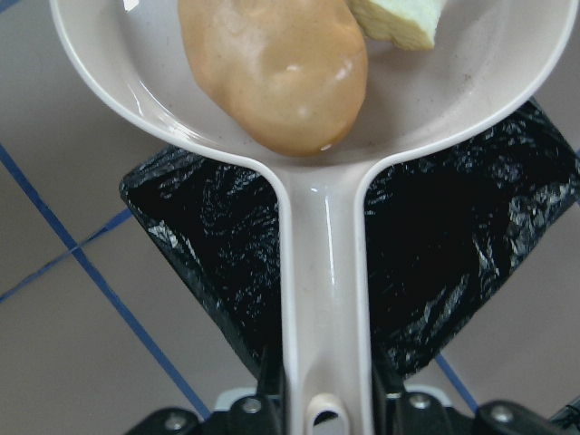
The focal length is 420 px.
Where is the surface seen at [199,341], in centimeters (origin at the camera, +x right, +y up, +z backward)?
(-9.7, -13.1, -44.6)

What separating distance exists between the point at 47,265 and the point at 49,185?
82mm

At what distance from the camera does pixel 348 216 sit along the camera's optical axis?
5.55 inches

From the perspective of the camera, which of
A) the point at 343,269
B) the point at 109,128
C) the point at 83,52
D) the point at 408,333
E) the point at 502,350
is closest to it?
the point at 343,269

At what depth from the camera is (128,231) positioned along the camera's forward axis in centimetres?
43.4

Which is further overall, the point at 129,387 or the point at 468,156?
the point at 129,387

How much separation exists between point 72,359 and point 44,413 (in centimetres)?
6.4

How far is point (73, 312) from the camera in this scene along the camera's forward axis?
0.432 meters

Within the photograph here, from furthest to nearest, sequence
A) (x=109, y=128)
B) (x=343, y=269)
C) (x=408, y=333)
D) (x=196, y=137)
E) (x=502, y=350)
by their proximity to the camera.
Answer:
(x=502, y=350), (x=109, y=128), (x=408, y=333), (x=196, y=137), (x=343, y=269)

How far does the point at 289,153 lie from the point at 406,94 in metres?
0.069

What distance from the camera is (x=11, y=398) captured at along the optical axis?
1.410 ft

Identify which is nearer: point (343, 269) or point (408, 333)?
point (343, 269)

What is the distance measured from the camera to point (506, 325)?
1.574 feet

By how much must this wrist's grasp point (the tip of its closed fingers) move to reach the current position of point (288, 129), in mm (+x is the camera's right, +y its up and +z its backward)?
(-13, 93, -10)

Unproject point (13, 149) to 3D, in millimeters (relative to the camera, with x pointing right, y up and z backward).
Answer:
(-279, 69, -420)

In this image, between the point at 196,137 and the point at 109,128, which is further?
the point at 109,128

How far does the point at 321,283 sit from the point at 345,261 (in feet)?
0.036

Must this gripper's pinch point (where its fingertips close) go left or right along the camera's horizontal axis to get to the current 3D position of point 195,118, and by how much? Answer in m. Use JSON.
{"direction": "left", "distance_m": 0.058}

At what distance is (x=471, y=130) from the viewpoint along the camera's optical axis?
15.8cm

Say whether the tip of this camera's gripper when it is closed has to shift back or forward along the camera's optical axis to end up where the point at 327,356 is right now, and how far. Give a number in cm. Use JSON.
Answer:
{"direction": "back", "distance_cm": 2.5}

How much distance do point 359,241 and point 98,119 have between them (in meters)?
0.375

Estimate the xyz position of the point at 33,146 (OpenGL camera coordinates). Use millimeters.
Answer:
(-259, 71, -421)

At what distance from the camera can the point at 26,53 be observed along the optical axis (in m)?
0.418

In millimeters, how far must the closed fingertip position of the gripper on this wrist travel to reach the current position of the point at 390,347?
185

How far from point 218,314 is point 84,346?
0.198m

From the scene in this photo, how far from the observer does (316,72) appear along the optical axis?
165mm

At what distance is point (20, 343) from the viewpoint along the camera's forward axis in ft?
1.406
